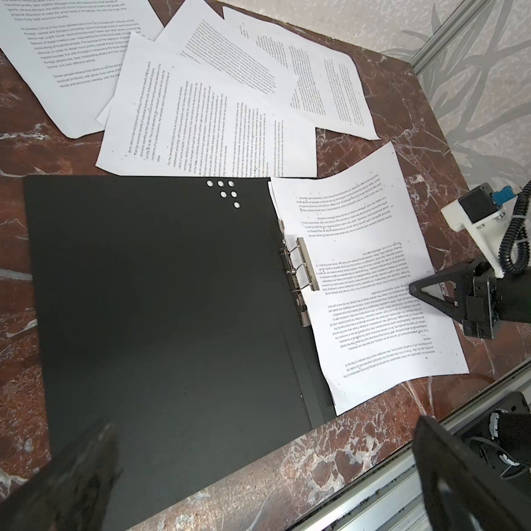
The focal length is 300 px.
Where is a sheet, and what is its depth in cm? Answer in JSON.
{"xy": [188, 124], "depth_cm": 39.6}
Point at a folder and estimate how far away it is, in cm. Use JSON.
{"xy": [179, 351], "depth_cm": 29.9}
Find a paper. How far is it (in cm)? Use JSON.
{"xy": [386, 340], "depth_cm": 42.2}
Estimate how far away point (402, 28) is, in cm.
70.7
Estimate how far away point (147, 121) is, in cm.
36.9
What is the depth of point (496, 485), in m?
0.065
